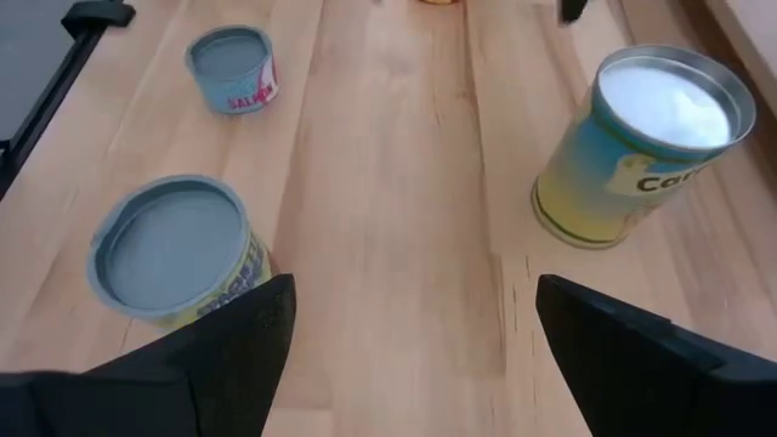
Can you tell how far the colourful can at x=231, y=62 is from the camera?
a) 297 mm
b) 145 mm
c) 609 mm
a
Up or down in the image to point at the colourful can at x=231, y=62?
a) up
b) down
a
Lateral offset direction of the colourful can at x=231, y=62 relative to the TCP: left or right?
a) left
b) right
a
